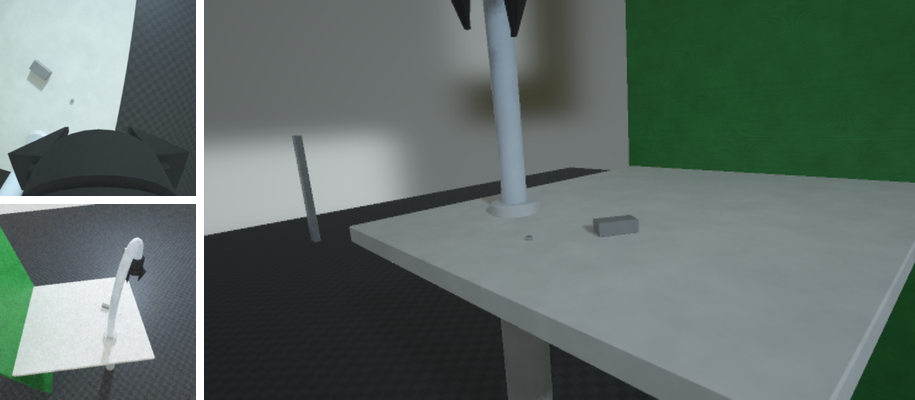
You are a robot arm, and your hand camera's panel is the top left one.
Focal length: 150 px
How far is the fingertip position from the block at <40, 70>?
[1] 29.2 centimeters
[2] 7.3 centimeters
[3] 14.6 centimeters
1
